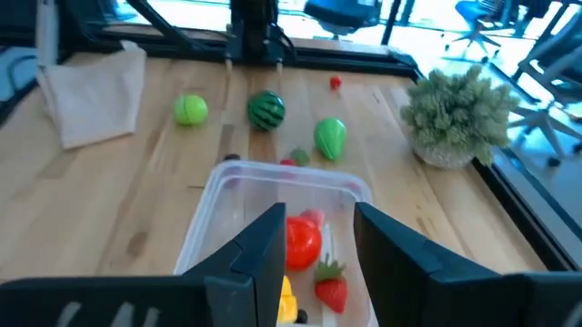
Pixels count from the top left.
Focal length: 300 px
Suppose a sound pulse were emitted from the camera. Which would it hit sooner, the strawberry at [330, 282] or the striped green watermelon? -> The strawberry
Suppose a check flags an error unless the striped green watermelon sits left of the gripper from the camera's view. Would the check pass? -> Yes
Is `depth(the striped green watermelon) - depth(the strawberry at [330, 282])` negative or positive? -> Positive
